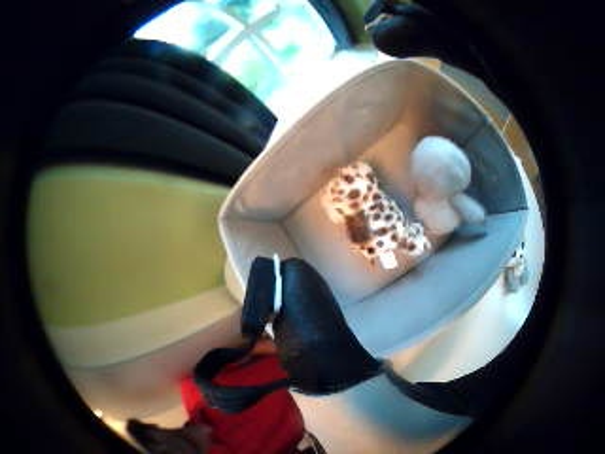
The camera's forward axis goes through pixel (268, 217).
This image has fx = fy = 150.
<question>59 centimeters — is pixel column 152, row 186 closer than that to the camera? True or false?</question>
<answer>true</answer>
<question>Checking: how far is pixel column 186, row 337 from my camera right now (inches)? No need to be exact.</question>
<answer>11 inches</answer>
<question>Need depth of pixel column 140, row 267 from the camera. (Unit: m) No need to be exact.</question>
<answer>0.27 meters</answer>
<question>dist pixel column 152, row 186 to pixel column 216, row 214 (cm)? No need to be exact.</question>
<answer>19 centimeters</answer>
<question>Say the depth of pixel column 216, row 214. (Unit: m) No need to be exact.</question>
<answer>0.41 meters</answer>
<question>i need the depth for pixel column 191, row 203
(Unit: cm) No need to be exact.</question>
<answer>34 centimeters</answer>
